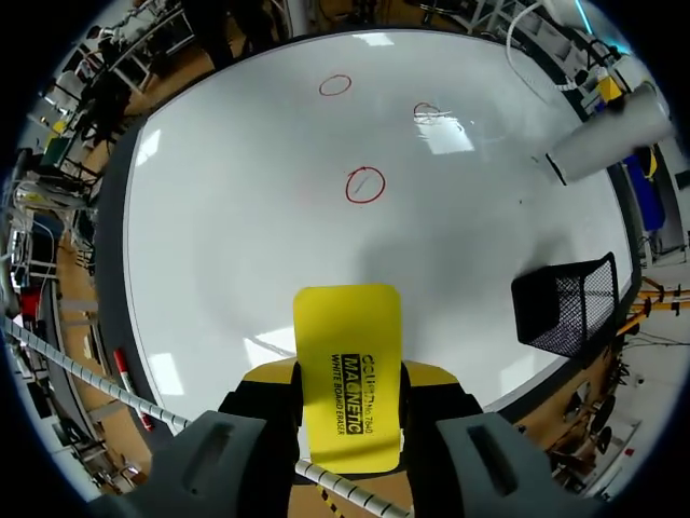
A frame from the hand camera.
lens-to-eraser located at column 347, row 362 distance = 8.6 cm.
the surface at column 446, row 317 distance to camera = 19.1 cm.
the surface at column 306, row 446 distance from lens = 18.2 cm.
the surface at column 335, row 394 depth from viewpoint = 8.4 cm.
Euclidean the eraser located at column 347, row 362–the surface at column 446, row 317 = 13.8 cm.
measured depth of the surface at column 253, row 84 = 22.7 cm.
sensor-to-surface at column 377, row 421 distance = 8.3 cm.
3D dist the surface at column 306, row 446 to the surface at column 377, row 421 = 16.9 cm.
